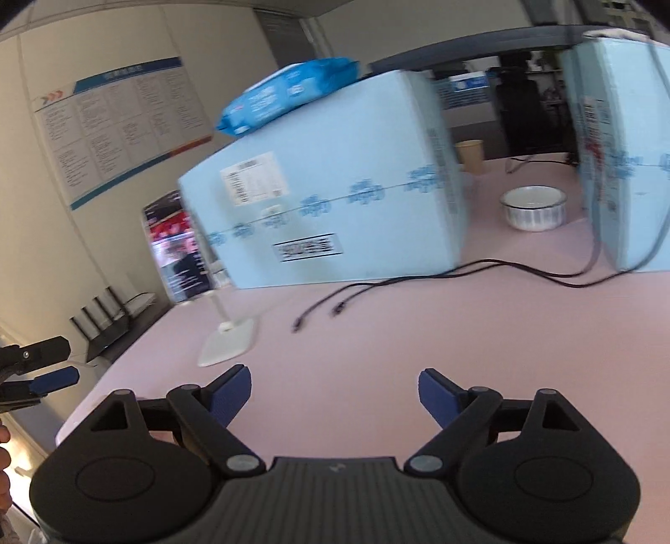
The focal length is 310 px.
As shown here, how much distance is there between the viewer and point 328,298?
1.575ft

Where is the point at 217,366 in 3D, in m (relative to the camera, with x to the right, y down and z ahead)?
(-0.177, 0.100, 0.435)

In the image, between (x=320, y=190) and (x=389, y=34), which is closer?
(x=320, y=190)

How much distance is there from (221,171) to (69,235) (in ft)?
4.428

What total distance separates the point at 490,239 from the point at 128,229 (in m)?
1.722

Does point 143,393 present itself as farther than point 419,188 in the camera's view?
Yes

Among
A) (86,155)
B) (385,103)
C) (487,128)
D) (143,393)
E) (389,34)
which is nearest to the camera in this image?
(385,103)

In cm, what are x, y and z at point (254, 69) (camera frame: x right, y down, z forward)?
(-74.6, -208.1, 222.4)

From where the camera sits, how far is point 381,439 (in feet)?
0.822

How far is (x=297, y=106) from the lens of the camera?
13.12 inches

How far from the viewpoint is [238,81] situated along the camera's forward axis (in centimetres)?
207.0

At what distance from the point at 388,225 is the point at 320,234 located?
0.367 ft

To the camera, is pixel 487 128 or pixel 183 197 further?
pixel 487 128

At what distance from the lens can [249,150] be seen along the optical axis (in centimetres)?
42.0

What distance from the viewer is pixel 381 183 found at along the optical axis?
372 mm

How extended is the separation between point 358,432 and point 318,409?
0.182 feet

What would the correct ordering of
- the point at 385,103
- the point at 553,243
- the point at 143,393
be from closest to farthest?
the point at 385,103, the point at 553,243, the point at 143,393

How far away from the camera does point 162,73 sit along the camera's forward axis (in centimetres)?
148.1

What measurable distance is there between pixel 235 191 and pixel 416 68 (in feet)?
1.119

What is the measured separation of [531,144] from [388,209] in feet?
8.115

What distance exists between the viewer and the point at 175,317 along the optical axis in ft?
2.183

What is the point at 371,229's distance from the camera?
0.422 metres

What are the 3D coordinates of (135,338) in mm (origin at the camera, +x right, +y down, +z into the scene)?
(-815, 162, 1081)
